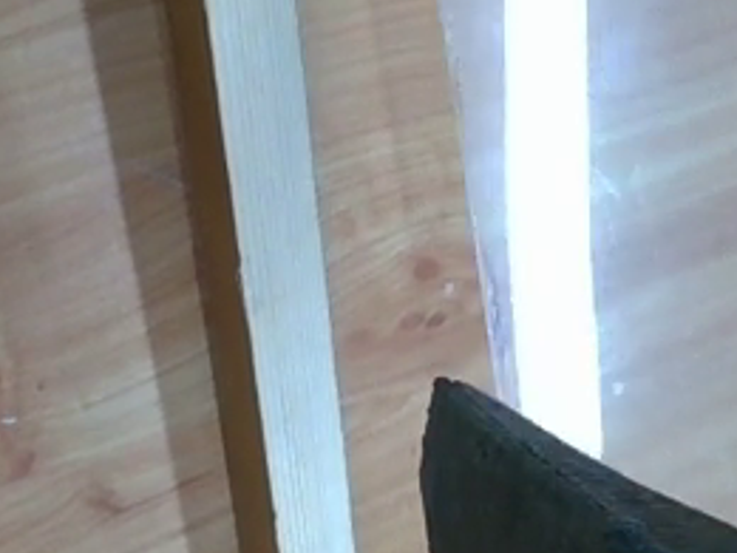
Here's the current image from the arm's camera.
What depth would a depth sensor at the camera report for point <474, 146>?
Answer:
approx. 250mm
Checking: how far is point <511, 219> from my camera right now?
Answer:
approx. 259mm
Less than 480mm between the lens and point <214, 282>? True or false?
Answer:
true
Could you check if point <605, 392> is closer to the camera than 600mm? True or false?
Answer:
true
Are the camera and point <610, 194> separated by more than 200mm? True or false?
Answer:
true
